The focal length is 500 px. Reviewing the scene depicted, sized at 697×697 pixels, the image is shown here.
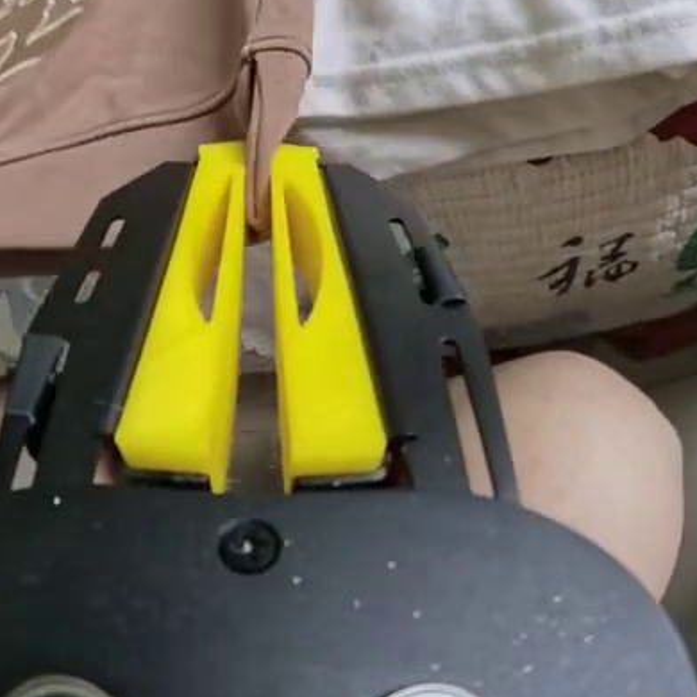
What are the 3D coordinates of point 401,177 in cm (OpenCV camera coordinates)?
(2.3, -6.9, 20.3)

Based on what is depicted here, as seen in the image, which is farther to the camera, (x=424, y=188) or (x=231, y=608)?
(x=424, y=188)

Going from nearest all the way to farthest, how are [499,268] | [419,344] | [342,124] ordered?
[419,344] < [342,124] < [499,268]

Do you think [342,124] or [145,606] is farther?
[342,124]

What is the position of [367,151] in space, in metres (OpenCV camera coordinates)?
(0.009, -0.077, 0.191)

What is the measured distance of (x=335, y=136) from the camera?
0.614ft

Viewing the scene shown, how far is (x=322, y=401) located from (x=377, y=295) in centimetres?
2.1

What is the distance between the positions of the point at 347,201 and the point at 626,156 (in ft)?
0.506

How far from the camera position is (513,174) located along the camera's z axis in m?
0.197

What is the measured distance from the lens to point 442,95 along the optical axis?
0.168 metres

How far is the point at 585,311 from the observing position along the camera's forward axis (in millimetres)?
321

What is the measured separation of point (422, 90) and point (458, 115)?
0.017 meters

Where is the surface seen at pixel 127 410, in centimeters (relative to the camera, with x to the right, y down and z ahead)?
(-3.0, 1.0, 6.8)

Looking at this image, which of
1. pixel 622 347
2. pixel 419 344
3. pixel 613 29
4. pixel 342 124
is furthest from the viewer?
pixel 622 347

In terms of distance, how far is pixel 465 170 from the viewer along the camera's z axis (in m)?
0.197

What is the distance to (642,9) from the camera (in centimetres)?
12.7

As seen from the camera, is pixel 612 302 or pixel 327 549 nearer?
pixel 327 549

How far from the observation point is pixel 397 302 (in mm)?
84

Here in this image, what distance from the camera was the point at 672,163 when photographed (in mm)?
187

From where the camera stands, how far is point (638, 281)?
0.268 metres

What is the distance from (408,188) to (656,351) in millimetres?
462

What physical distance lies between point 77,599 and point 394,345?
0.177 feet

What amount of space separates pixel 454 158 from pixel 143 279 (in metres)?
0.148
